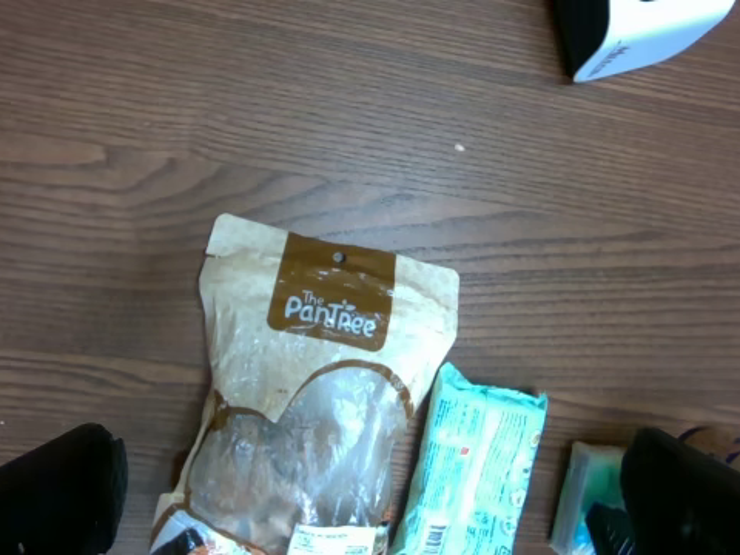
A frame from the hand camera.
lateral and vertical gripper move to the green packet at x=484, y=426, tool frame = 7.7 centimetres right, then 14.2 centimetres down
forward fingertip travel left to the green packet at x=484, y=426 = 16.3 centimetres
